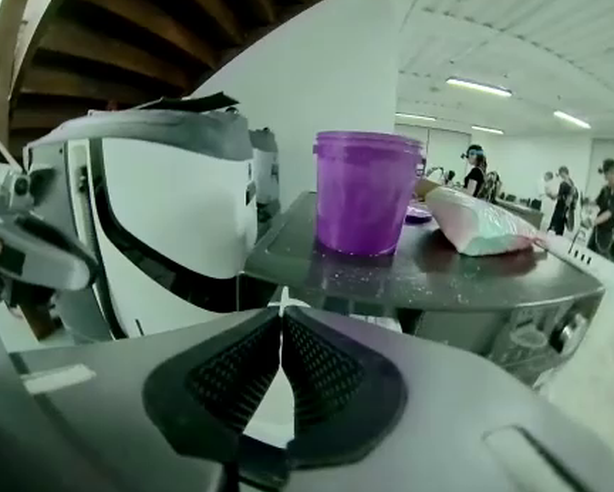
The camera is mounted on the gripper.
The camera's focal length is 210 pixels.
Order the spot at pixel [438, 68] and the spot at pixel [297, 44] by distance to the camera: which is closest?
the spot at pixel [297, 44]
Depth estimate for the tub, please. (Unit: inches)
10in
